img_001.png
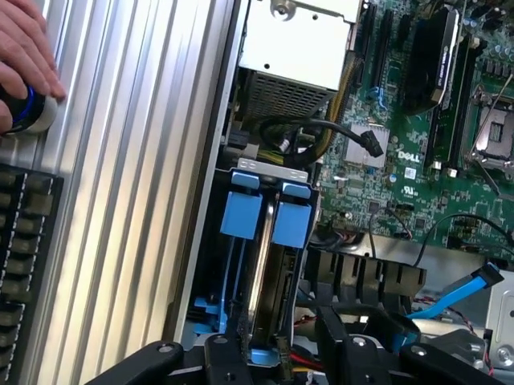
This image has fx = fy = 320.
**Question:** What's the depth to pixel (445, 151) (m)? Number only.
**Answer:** 0.331

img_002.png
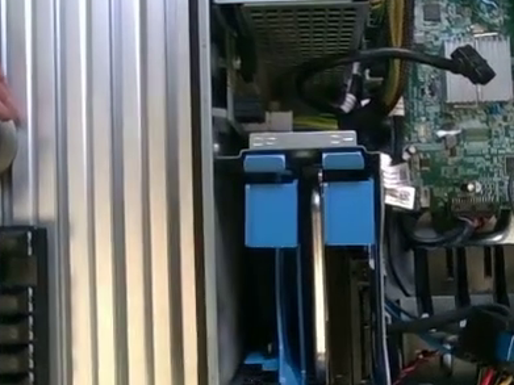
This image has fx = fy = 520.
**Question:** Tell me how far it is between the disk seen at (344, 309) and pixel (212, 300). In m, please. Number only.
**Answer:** 0.056

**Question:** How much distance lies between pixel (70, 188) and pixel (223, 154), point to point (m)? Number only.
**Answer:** 0.196

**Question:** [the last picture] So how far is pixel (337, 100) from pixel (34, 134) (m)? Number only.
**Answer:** 0.223

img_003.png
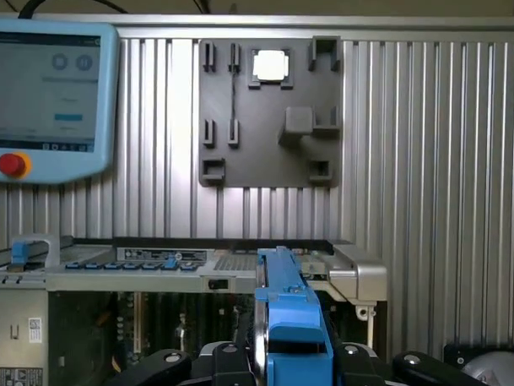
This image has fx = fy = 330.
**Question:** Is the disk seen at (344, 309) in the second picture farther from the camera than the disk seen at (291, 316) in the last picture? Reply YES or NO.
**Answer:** YES.

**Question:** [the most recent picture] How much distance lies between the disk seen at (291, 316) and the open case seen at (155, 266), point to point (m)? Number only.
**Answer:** 0.277

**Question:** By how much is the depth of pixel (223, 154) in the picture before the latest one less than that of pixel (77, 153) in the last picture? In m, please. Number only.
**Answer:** 0.212

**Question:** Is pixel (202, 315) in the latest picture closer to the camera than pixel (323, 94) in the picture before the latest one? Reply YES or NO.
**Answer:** NO.

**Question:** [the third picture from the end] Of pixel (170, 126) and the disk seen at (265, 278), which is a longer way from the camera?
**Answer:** pixel (170, 126)

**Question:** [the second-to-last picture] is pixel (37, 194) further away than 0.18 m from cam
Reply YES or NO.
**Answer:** YES.

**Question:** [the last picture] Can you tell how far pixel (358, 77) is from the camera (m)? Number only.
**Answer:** 0.494

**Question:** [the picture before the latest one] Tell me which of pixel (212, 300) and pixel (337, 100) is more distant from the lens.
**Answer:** pixel (337, 100)

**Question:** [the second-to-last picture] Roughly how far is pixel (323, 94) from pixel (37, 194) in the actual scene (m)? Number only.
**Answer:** 0.221

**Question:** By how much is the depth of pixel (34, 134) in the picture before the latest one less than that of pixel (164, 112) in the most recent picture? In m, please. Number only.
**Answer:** 0.093

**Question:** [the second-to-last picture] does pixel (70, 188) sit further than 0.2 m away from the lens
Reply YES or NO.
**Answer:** YES.

